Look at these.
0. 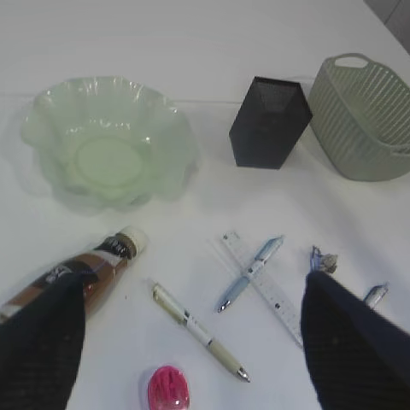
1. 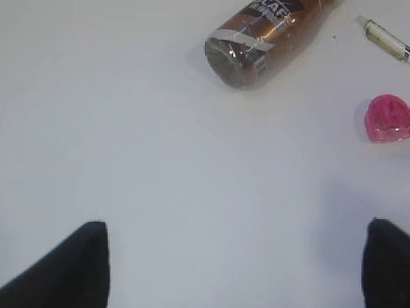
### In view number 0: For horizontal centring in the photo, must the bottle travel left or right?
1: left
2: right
2

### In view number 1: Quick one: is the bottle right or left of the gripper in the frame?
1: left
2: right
2

